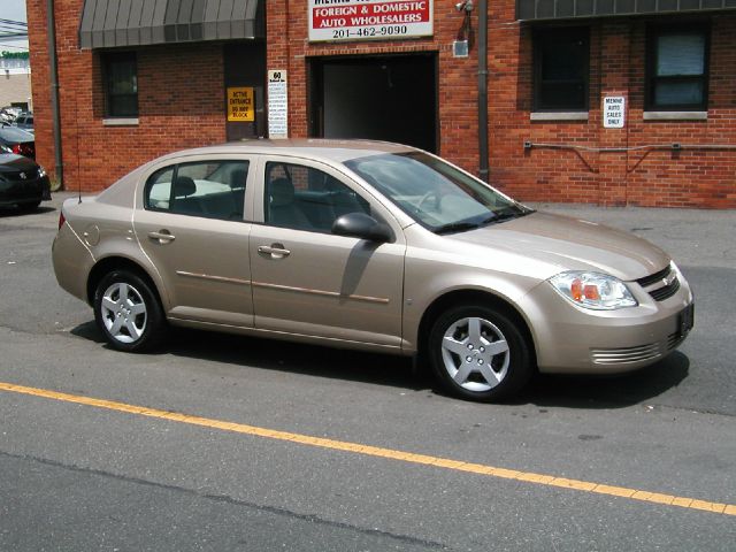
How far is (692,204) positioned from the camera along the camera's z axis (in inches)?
595

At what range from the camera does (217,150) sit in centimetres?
738

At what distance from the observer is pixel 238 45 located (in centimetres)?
1827

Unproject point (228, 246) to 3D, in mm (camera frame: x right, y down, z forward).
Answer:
(-1010, -212, 6984)

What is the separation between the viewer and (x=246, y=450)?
547 cm

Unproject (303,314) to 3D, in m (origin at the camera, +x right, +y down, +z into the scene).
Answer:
(-0.45, 0.27, 6.76)

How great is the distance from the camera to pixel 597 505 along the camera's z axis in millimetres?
4559

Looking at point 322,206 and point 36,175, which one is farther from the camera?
point 36,175

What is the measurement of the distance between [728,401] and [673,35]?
33.3ft

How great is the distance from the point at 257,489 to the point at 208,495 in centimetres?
24

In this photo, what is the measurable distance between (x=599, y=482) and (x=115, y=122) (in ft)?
55.1

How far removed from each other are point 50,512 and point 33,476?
547mm

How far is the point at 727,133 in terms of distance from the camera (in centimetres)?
1469

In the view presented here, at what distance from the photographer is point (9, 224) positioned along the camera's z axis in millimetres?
16391

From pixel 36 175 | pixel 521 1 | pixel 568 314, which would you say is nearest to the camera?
pixel 568 314

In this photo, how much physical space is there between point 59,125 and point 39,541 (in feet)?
57.7

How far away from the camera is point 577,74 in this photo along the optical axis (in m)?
15.6

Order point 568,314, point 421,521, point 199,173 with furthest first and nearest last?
point 199,173 > point 568,314 > point 421,521

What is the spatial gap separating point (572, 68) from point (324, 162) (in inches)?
386

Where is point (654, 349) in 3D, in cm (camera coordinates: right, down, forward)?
(177, 45, 597)

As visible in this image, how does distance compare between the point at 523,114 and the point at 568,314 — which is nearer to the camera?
the point at 568,314

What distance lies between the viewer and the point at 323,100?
1839 centimetres

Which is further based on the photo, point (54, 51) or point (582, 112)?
point (54, 51)
